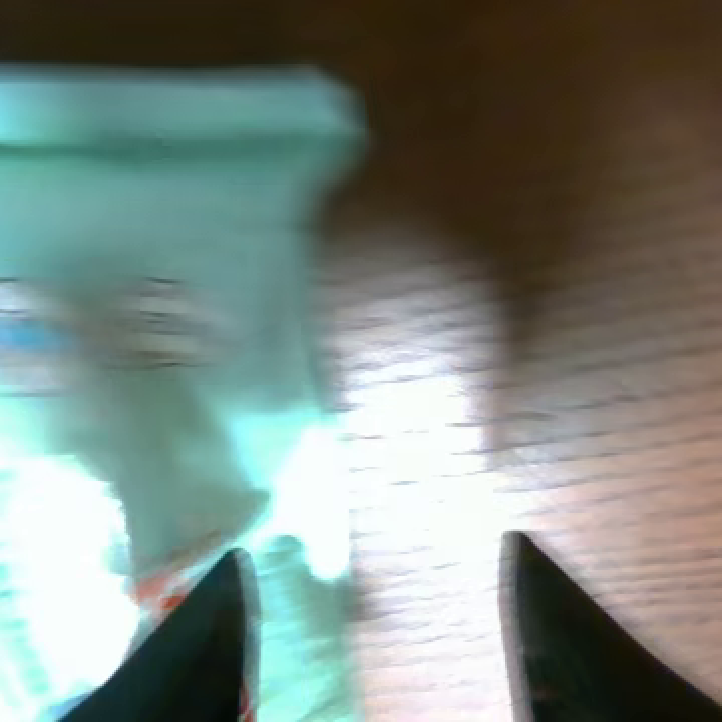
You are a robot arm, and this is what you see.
> what correction lines the end effector up with the green packet near 29,422? horizontal and vertical
(A) 5.4 centimetres to the left, 1.7 centimetres up (B) 5.4 centimetres to the right, 1.7 centimetres up
A
> How far should the end effector advance along its axis to be level with the green packet near 29,422?
(A) 3.1 centimetres (B) 2.0 centimetres (C) 4.8 centimetres
B
